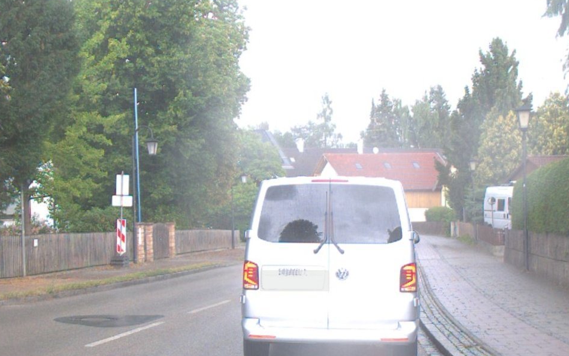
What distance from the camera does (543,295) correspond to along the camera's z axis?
1772 centimetres

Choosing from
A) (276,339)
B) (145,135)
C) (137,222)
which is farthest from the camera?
(145,135)

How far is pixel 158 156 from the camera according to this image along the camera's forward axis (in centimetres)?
3835

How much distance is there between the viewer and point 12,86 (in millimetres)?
22030

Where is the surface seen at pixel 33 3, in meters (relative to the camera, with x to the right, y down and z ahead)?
(-5.64, -3.73, 21.65)

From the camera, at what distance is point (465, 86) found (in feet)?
186

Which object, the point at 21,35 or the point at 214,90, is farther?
the point at 214,90

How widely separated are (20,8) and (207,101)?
63.5 ft

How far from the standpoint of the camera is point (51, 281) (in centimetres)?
2315

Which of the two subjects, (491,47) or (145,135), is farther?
(491,47)

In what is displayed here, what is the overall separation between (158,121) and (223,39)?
7.79 meters

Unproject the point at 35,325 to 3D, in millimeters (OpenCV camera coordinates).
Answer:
(-3620, 2038, 13847)

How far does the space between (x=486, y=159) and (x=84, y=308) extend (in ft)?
126

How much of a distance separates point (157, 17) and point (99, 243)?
13033mm

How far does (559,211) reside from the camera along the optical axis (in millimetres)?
20679

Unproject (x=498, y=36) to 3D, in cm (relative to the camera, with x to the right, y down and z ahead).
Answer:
(1256, -787, 5771)

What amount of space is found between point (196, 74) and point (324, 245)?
32.2m

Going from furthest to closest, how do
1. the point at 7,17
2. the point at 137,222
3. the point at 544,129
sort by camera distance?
the point at 544,129, the point at 137,222, the point at 7,17

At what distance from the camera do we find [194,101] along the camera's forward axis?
3998 cm

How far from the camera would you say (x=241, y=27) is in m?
51.9

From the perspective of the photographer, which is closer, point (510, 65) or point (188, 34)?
point (188, 34)

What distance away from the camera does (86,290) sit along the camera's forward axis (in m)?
20.4

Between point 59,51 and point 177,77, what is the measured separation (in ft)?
58.2
